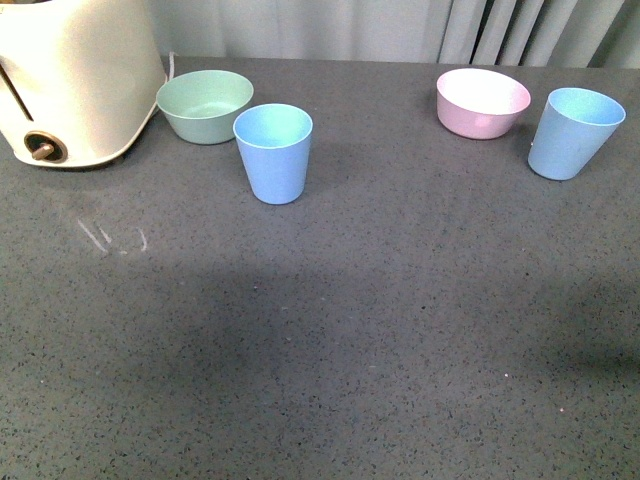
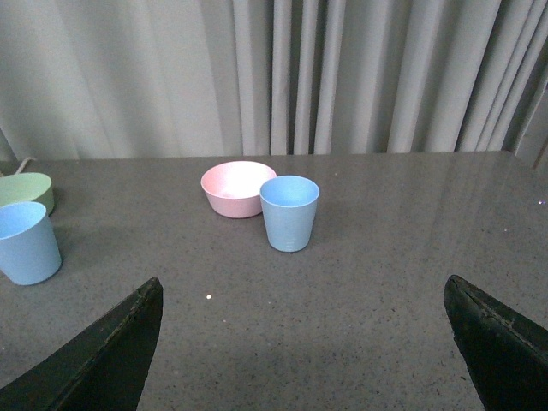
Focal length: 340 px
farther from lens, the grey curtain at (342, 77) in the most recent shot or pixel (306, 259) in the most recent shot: The grey curtain at (342, 77) in the most recent shot
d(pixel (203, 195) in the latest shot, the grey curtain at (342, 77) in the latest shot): 335 mm
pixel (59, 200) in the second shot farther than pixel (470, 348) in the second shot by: 484 mm
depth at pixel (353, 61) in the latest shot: 620 mm
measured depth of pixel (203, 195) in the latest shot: 579 mm
